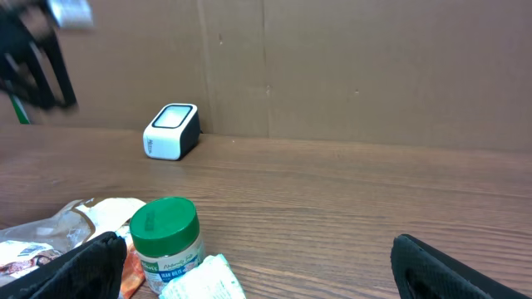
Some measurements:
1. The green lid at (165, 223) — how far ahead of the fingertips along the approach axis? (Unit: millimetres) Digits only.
135
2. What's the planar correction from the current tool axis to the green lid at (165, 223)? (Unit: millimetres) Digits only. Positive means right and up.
[-97, -105]
